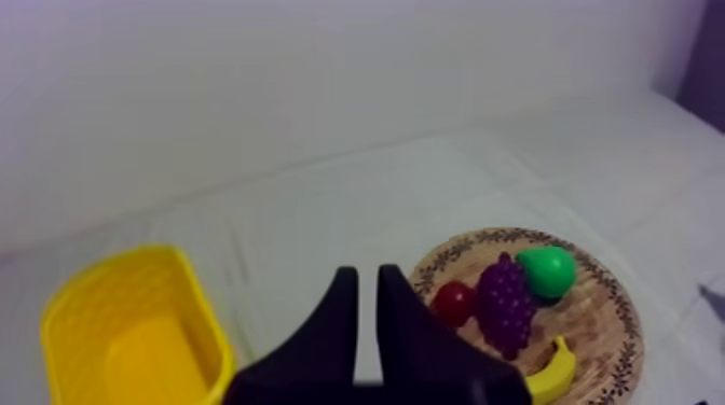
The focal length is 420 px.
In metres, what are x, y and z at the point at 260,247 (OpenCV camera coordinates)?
(-0.149, 0.061, 0.601)

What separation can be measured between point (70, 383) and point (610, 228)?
787 millimetres

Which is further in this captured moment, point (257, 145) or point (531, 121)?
point (531, 121)

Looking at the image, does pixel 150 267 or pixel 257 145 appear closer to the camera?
pixel 150 267

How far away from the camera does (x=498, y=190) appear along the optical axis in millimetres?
695

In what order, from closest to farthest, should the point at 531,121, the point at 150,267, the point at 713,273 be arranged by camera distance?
1. the point at 150,267
2. the point at 713,273
3. the point at 531,121

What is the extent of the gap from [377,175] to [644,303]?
1.606ft

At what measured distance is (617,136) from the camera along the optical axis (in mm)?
843

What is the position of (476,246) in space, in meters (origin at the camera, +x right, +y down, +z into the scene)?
(0.163, 0.058, 0.579)

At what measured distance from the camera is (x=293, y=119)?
68.4 cm

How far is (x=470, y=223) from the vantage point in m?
0.63

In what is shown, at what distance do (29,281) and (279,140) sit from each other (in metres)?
0.50

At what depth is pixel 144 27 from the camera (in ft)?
1.59

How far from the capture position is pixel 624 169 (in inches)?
28.97

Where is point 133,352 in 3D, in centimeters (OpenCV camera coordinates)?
(-28.1, 18.1, 43.4)

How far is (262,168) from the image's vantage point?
712mm

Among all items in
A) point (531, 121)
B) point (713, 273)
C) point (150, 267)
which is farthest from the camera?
point (531, 121)

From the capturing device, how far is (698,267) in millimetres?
514

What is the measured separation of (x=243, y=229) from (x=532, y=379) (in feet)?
1.50

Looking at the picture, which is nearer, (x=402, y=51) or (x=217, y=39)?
(x=217, y=39)

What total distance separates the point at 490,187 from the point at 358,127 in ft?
0.85

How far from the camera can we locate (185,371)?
0.43 metres

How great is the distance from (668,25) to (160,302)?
4.914 feet
